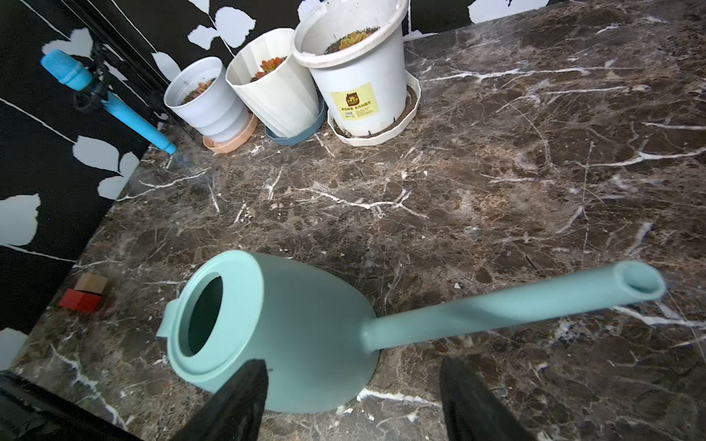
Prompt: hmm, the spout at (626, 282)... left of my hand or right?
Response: right

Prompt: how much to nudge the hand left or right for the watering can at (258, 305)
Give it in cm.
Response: left by 5.6cm

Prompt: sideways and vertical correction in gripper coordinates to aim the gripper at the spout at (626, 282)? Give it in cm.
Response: right by 10.1cm; up by 3.0cm

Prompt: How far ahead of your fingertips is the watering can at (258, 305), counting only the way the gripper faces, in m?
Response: approx. 0.051m

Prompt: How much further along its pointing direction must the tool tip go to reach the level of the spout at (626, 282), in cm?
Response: approx. 1.1cm

